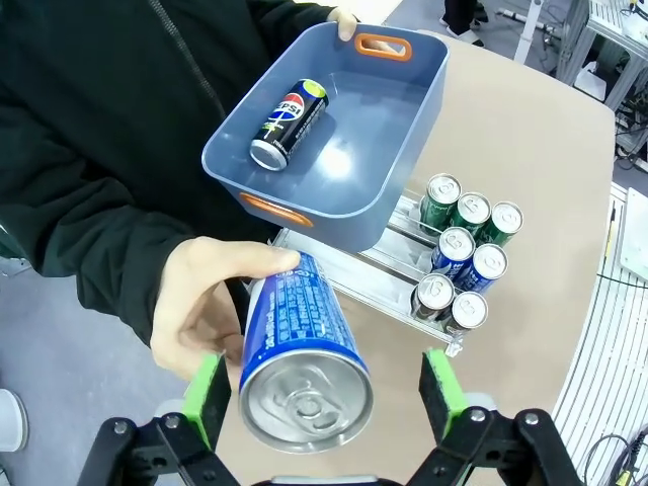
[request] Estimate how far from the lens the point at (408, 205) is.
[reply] Roughly 667 mm
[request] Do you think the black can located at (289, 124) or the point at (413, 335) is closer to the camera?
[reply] The black can located at (289, 124)
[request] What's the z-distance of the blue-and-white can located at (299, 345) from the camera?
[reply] Roughly 144 mm
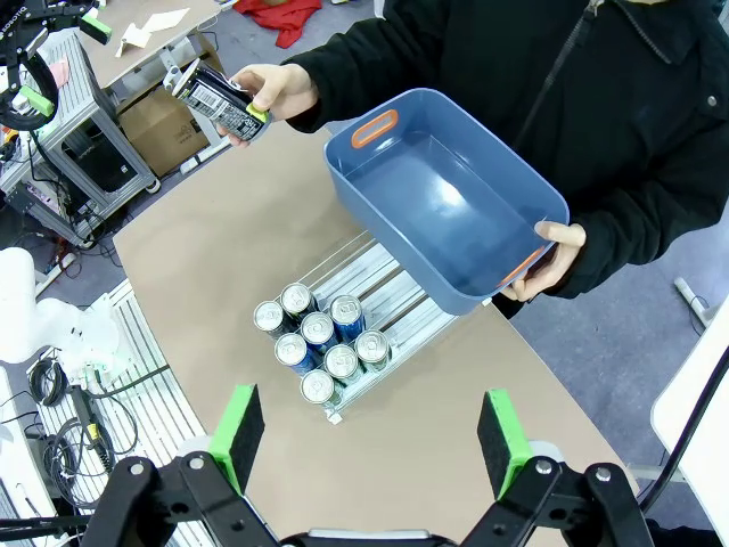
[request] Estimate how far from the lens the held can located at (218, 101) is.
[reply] Roughly 422 mm
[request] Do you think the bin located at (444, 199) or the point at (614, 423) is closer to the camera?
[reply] The bin located at (444, 199)
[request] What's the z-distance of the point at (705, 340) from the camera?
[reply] Roughly 698 mm
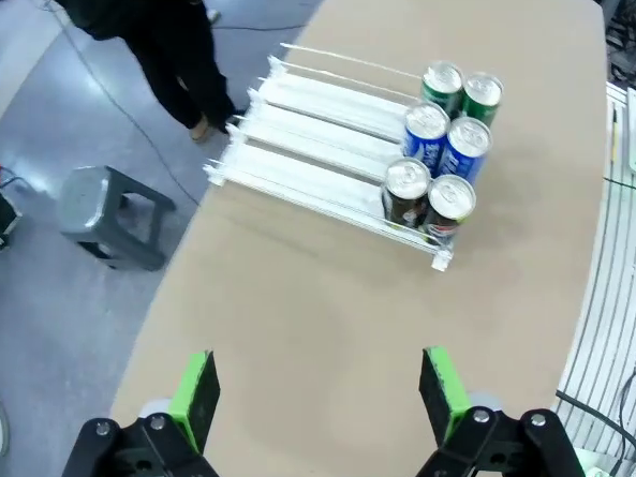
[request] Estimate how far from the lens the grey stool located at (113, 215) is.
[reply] Roughly 1248 mm
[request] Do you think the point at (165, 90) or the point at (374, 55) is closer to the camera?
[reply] The point at (374, 55)
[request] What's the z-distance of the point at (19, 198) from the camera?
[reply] Roughly 1835 mm
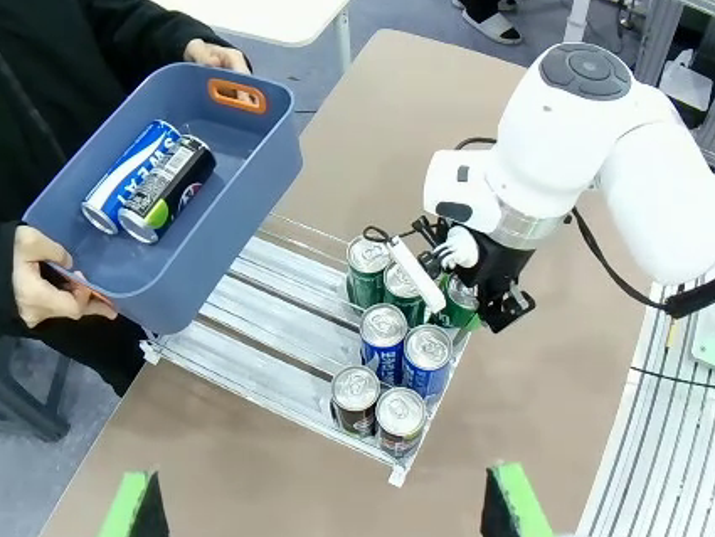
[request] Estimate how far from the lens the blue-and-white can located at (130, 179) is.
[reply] Roughly 593 mm
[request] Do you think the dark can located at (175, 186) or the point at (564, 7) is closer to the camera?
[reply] The dark can located at (175, 186)
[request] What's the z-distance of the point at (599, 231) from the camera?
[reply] Roughly 862 mm
